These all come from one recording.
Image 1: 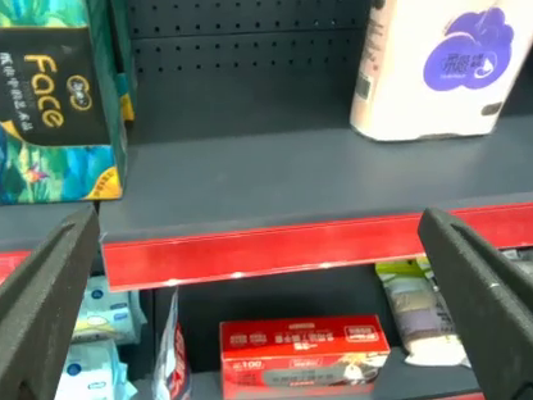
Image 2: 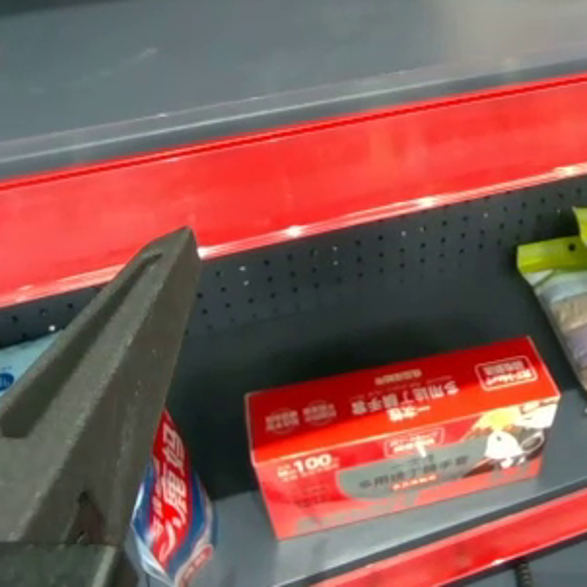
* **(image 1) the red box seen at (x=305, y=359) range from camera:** 59.4 cm
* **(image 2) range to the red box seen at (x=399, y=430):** 47.4 cm
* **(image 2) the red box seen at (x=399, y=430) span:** 23.9 cm
